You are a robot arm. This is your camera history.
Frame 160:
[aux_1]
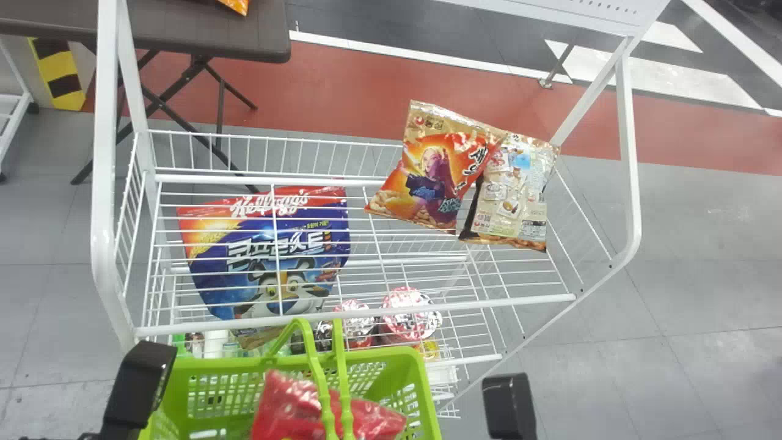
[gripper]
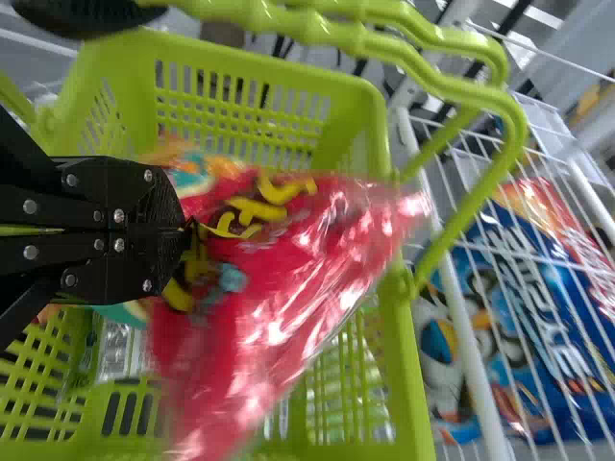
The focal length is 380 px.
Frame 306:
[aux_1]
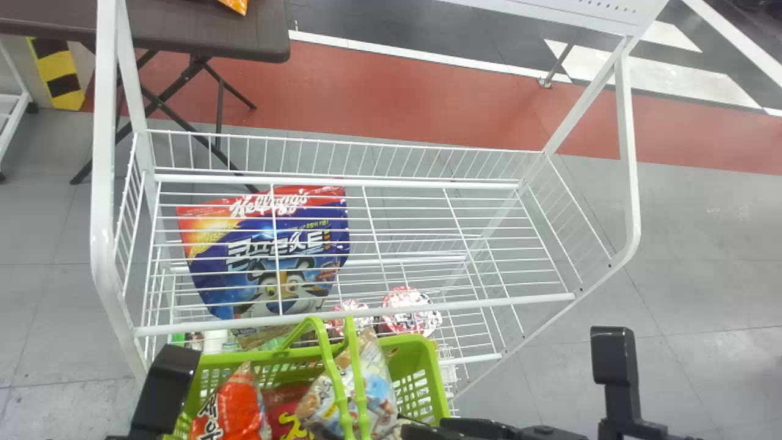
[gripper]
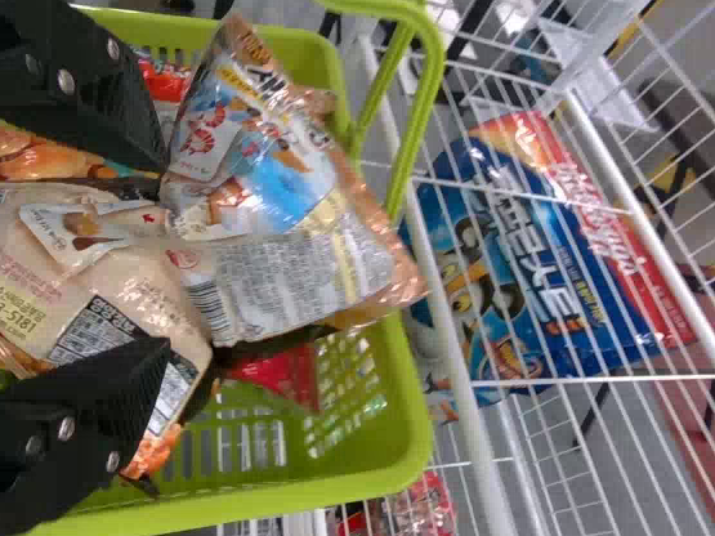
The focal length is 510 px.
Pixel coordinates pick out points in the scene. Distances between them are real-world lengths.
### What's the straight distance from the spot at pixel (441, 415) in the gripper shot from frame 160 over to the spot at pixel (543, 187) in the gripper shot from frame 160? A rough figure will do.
289 mm

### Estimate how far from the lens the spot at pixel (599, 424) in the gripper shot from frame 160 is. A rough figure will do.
329 mm

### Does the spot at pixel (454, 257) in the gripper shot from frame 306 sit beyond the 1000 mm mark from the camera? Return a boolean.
False

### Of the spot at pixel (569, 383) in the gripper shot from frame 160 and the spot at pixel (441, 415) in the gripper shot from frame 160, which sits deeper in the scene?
The spot at pixel (441, 415) in the gripper shot from frame 160

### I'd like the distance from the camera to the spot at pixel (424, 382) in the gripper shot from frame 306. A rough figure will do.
532 mm

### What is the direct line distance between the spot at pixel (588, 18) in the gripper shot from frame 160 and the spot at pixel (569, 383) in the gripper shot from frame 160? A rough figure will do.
2271 mm

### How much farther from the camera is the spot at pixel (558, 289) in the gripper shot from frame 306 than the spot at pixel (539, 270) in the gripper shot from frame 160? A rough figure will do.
61 mm

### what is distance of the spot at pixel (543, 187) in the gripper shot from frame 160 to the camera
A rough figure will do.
441 mm

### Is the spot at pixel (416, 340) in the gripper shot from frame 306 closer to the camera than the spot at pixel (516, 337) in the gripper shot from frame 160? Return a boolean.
False

